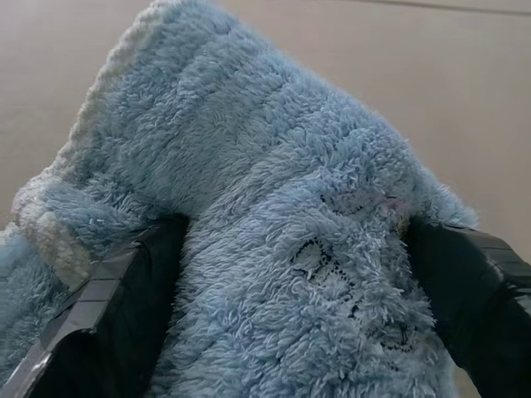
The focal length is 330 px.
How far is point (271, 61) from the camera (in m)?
0.09
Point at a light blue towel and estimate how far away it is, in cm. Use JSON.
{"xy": [299, 188], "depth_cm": 7.7}
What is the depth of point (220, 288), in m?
0.07
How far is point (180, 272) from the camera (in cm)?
8.4
